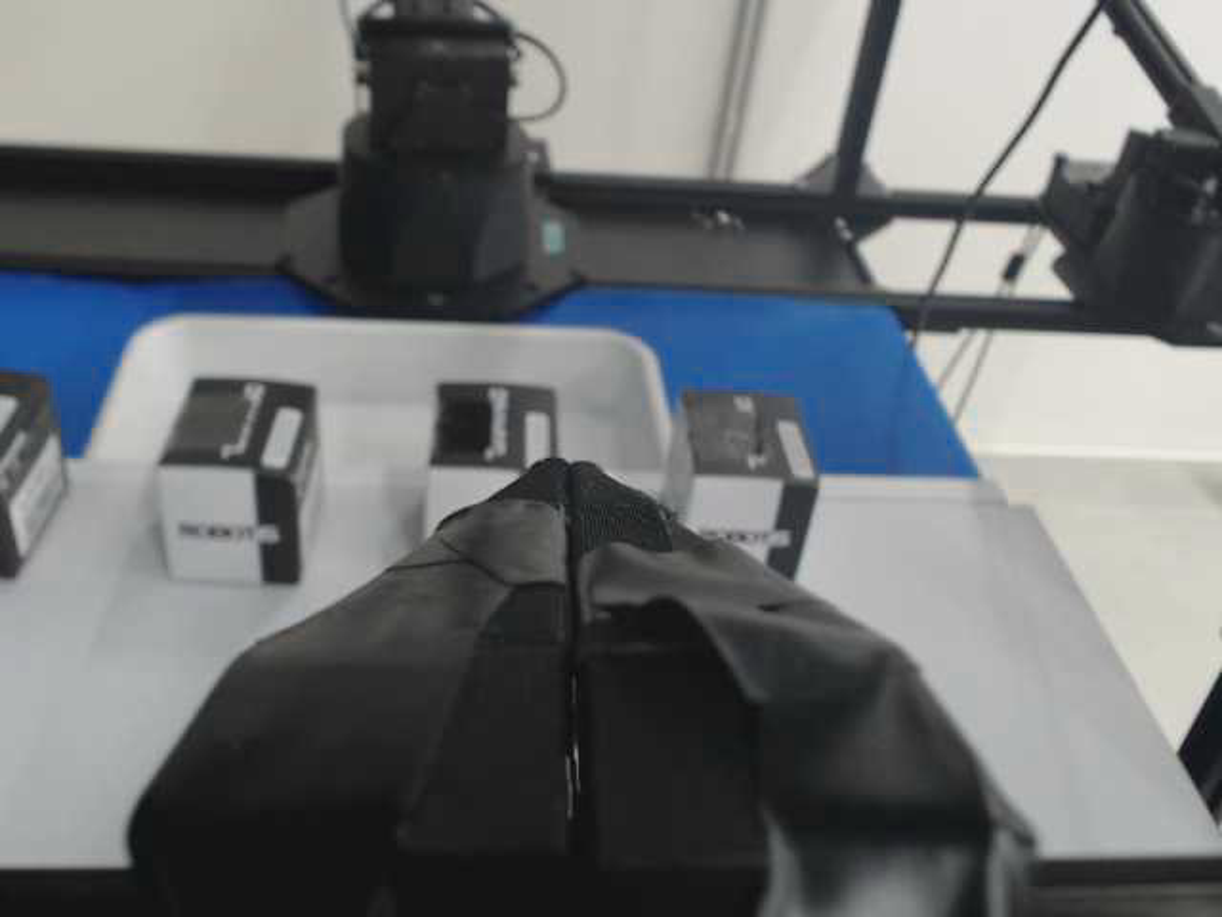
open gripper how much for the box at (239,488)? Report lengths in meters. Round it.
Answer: 0.06 m
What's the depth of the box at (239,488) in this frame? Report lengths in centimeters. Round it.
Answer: 43 cm
